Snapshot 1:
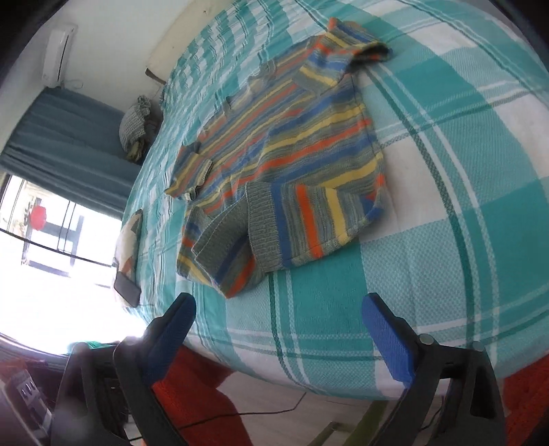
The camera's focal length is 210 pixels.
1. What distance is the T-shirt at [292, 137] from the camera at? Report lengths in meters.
Roughly 0.228 metres.
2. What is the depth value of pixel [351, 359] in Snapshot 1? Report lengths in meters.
Roughly 0.140 metres.
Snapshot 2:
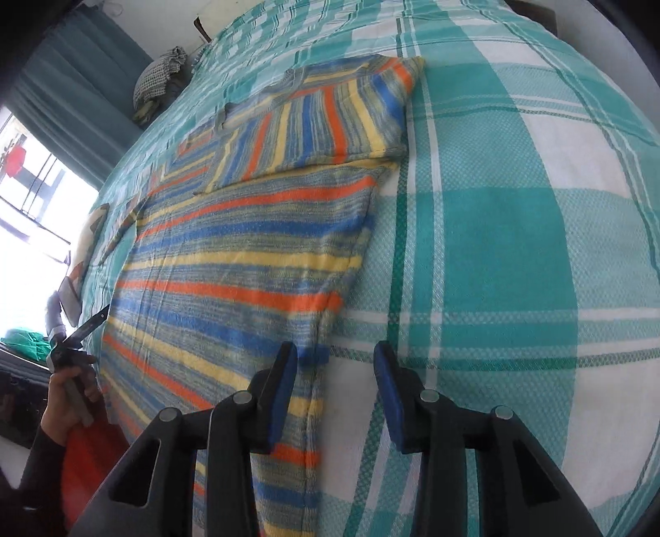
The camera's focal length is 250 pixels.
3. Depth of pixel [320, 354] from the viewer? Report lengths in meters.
Roughly 0.118 metres.
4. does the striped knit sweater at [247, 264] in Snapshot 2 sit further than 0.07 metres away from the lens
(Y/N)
Y.
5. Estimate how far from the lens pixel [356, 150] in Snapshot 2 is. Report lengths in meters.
Roughly 0.158 metres.
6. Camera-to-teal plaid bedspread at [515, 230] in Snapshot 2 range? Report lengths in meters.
Roughly 0.100 metres.
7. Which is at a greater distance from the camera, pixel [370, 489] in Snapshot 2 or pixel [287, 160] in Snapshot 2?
Pixel [287, 160] in Snapshot 2.
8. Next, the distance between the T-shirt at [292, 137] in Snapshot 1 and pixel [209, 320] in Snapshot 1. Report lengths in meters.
Roughly 0.265 metres.
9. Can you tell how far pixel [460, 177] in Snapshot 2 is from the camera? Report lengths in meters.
Roughly 0.124 metres.
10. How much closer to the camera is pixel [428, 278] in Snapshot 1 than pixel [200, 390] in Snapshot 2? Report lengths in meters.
0.028 metres.
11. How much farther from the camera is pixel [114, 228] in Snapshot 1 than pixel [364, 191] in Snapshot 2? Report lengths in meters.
1.629 metres.
